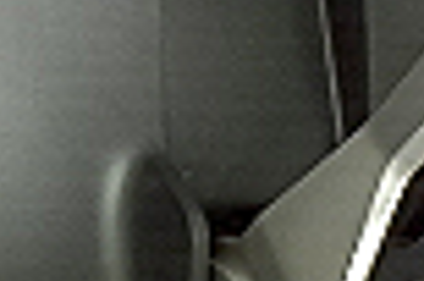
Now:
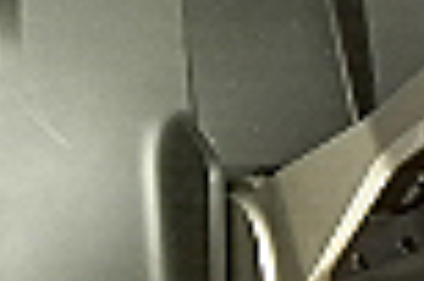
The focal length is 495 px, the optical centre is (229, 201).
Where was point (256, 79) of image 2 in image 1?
[238, 96]
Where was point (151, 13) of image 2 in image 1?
[120, 6]
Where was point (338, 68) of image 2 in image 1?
[327, 82]
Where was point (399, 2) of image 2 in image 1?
[399, 18]
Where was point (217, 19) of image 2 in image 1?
[196, 16]
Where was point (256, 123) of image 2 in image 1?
[236, 152]
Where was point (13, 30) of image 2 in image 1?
out of view
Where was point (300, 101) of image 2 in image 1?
[286, 126]
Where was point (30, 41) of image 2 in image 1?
out of view
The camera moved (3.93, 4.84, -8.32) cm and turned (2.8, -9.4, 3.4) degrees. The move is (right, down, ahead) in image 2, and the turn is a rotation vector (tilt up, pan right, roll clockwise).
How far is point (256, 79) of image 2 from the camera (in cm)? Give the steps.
Match in image 1: (238, 96)
Lens distortion: small
Without the rotation = (238, 96) rotated by (-2.8, 9.4, -3.4) degrees = (314, 117)
Parallax in x = 314 − 256 = 58 px
Pixels from centre = 314 − 229 = 85 px
Depth = (focal length × move right − pixels from centre × move ahead) / parallax = (495 × 3.93 − 85 × (-8.32)) / 58 = (1945.35 − (-707.2)) / 58 = 2652.55 / 58 = 45.7 cm
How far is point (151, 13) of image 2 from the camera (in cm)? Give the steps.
Match in image 1: (120, 6)
Lens distortion: small
Without the rotation = (120, 6) rotated by (-2.8, 9.4, -3.4) degrees = (194, 42)
Parallax in x = 194 − 151 = 43 px
Pixels from centre = 194 − 229 = -35 px
Depth = (focal length × move right − pixels from centre × move ahead) / parallax = (495 × 3.93 − (-35) × (-8.32)) / 43 = (1945.35 − 291.2) / 43 = 1654.15 / 43 = 38.5 cm
